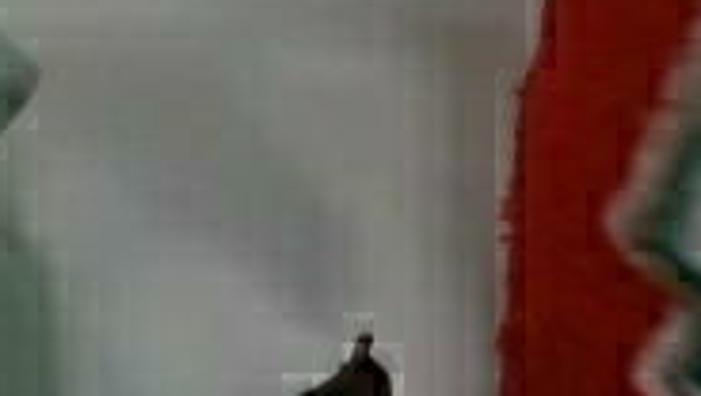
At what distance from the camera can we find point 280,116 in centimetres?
19.4

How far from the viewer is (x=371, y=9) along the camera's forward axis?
0.190 metres

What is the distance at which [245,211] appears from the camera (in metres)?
0.197

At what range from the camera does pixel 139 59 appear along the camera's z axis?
194 mm

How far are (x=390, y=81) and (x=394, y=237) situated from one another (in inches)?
1.03

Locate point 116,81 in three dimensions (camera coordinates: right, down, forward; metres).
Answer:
(-0.038, -0.019, 0.195)

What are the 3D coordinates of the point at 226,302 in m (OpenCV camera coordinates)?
(-0.021, 0.018, 0.200)

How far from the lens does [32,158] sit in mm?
199

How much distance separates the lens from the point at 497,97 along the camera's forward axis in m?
0.192

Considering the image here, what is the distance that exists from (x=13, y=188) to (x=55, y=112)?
0.015 metres

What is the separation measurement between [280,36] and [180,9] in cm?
1.6

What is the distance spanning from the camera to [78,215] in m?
0.200

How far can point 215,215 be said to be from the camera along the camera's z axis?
198mm

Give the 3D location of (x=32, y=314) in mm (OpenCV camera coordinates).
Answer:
(-53, 19, 200)

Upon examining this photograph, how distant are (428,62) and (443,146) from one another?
0.046 ft

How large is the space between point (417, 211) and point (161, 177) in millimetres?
43

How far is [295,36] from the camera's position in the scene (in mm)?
191

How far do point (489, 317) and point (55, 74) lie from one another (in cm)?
8.2
